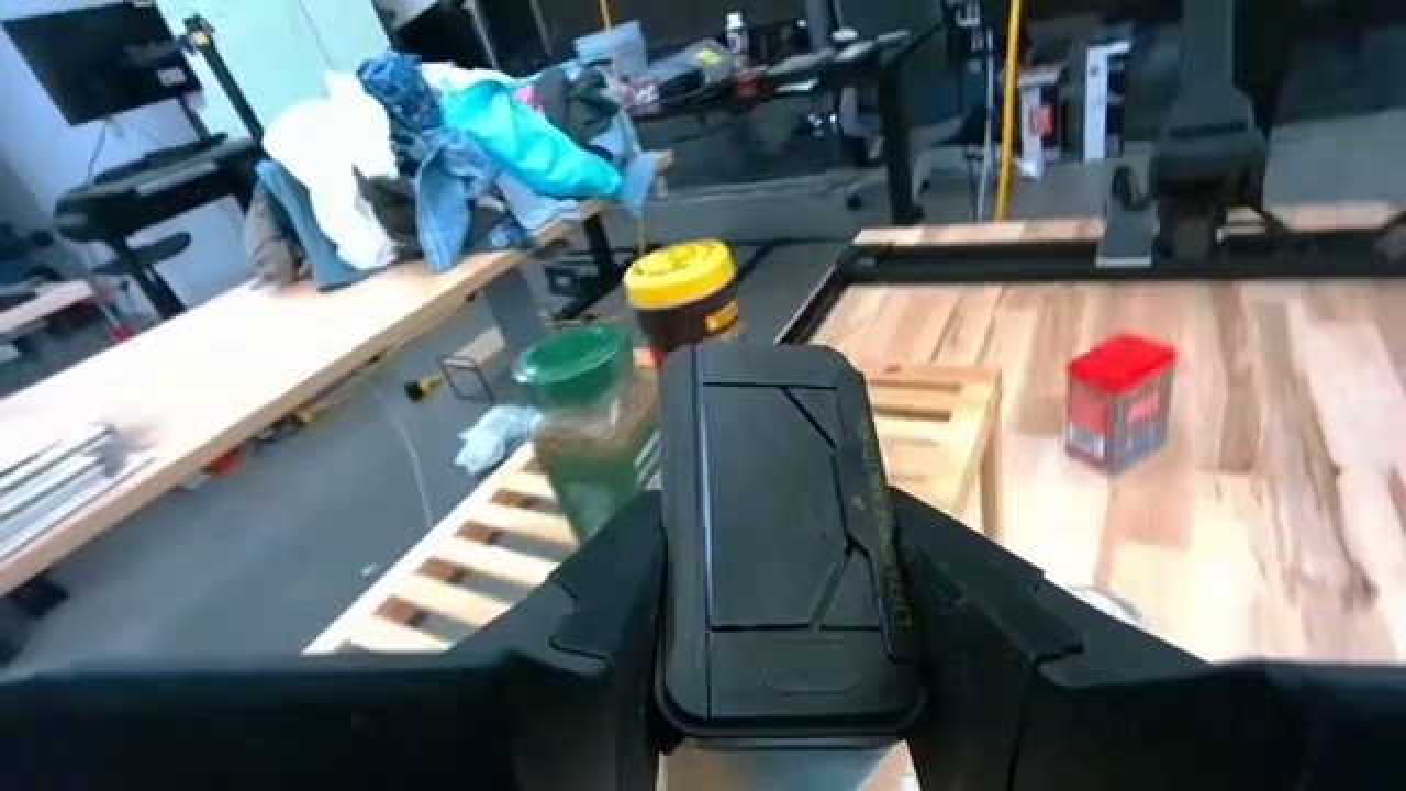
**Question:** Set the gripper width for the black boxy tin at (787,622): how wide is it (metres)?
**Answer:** 0.028 metres

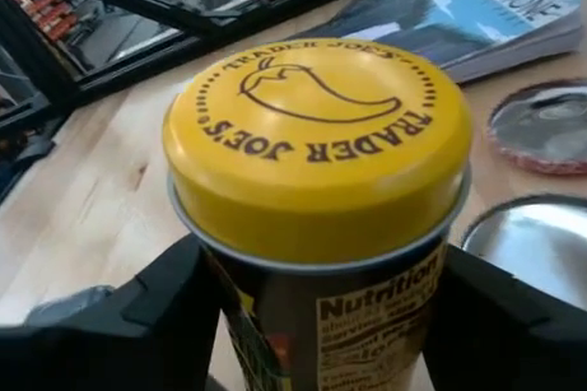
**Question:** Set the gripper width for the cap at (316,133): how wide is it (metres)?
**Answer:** 0.041 metres

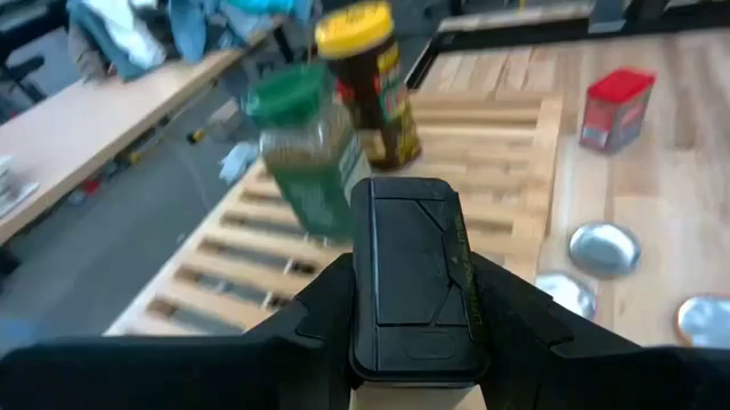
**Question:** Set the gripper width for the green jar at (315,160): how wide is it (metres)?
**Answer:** 0.052 metres

